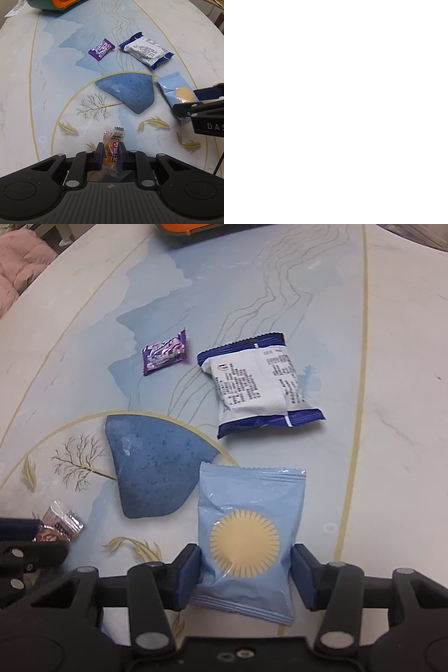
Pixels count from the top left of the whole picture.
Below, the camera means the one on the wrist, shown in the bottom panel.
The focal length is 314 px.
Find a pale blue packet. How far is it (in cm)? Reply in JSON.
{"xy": [248, 523], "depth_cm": 14.5}
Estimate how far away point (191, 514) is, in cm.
18.5
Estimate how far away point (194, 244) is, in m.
0.300
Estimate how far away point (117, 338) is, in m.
0.248
